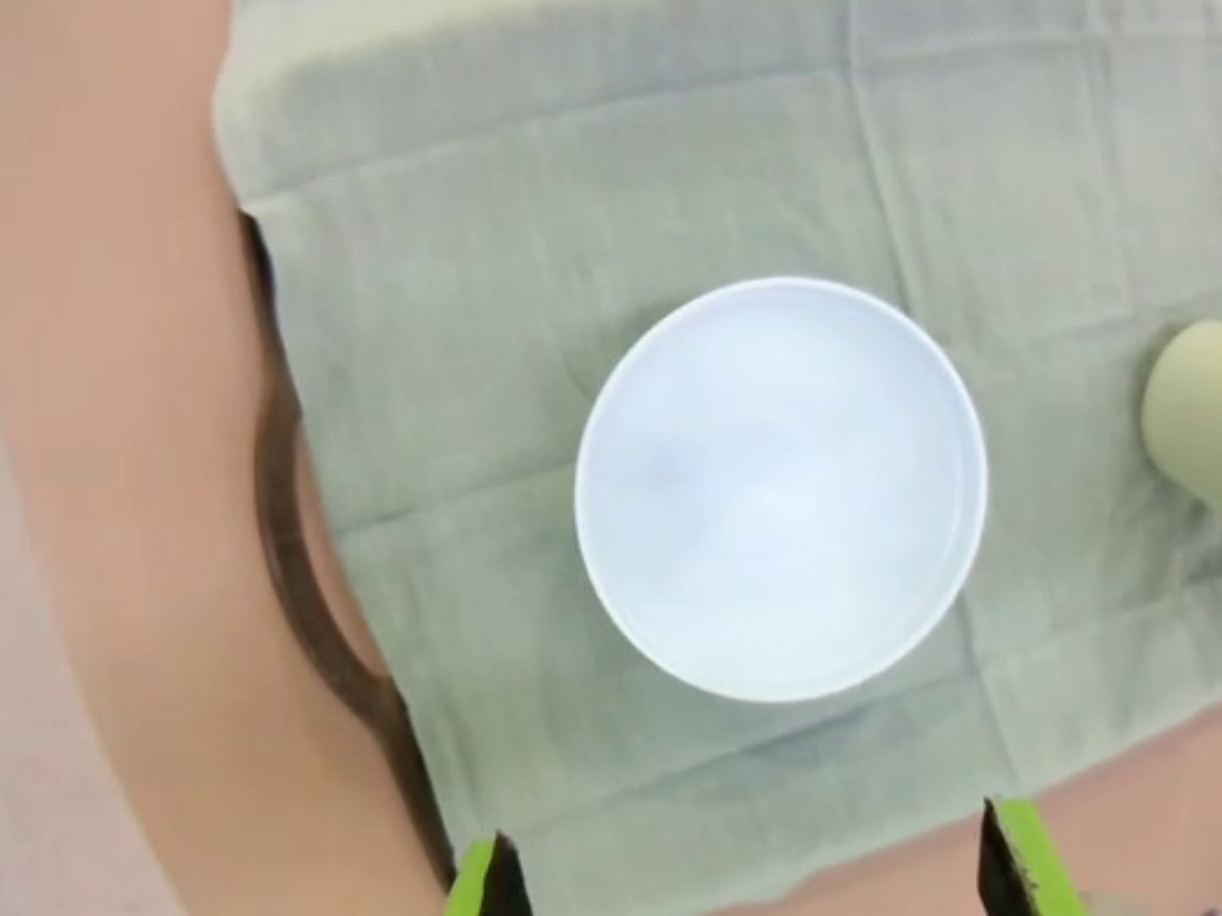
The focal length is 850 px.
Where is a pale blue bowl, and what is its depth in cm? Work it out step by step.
Position in the image: (779, 489)
Endpoints: (780, 276), (780, 702)
Apparent size = 702 - 276 = 426 px
Actual size ~ 12.8 cm
Distance from the camera = focal length * actual size / apparent size = 850 * 12.8 / 426 = 25.5 cm
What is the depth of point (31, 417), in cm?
20.9
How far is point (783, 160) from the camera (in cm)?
25.9
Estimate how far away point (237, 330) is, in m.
0.227
